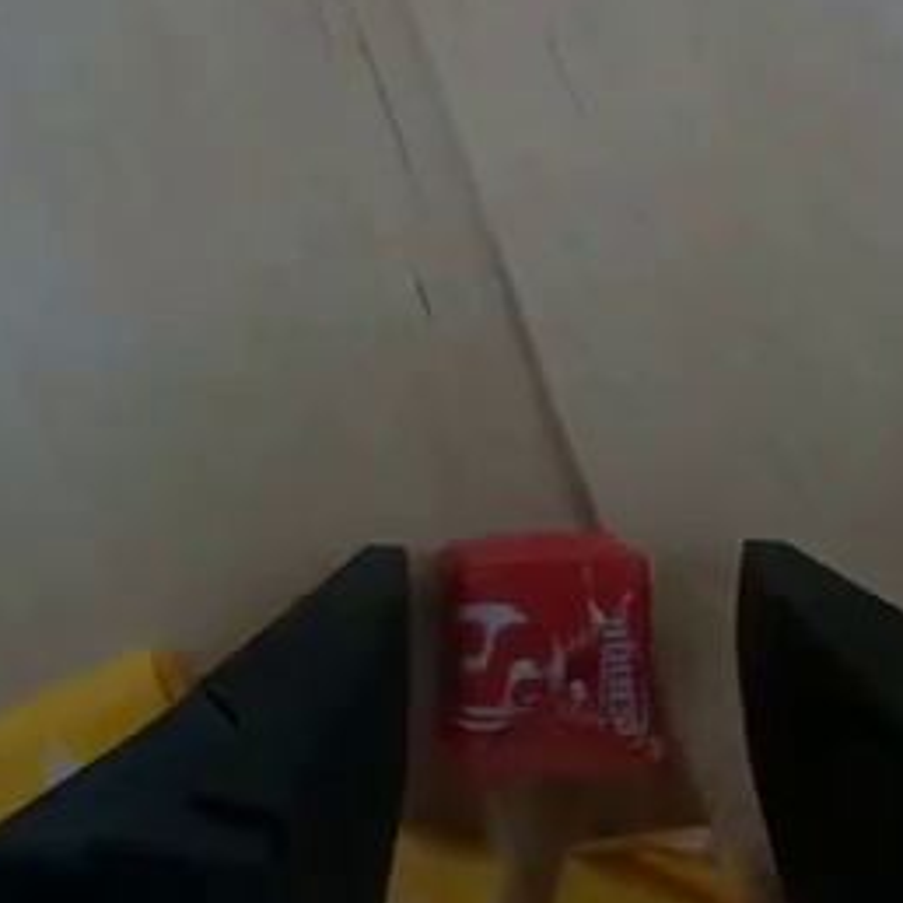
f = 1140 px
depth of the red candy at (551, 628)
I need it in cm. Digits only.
10.1
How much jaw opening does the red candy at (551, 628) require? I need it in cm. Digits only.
1.8
